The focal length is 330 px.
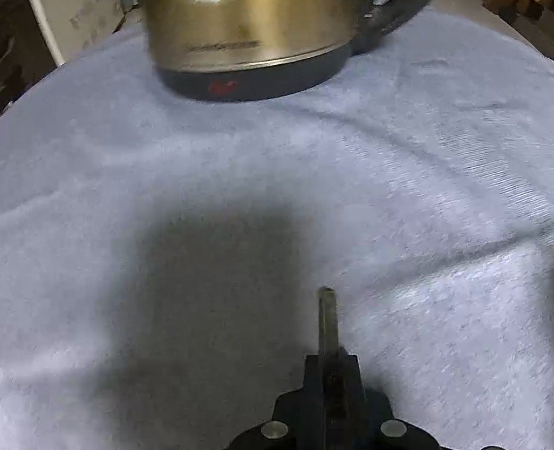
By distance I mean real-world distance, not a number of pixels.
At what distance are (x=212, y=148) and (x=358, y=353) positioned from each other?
0.442ft

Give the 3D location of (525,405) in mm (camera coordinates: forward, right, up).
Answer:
(101, 111, -78)

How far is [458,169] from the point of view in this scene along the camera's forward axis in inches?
6.73

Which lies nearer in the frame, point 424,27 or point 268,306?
point 268,306

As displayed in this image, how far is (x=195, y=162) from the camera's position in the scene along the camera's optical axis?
0.182 m

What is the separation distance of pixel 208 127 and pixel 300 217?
8.8 cm

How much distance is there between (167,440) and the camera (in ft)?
0.355

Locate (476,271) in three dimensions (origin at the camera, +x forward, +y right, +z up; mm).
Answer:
(137, 95, -20)

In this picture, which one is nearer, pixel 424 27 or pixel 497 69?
pixel 497 69

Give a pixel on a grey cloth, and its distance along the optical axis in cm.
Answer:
(435, 169), 17.1 cm

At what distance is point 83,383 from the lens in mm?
121

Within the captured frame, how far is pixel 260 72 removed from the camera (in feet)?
0.626

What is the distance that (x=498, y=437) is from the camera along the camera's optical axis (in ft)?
0.313

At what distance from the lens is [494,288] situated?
0.132 meters

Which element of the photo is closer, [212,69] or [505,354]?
[505,354]

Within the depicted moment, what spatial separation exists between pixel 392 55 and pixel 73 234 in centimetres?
26.7

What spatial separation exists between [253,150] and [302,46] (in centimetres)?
7.5

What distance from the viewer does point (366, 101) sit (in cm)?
20.5
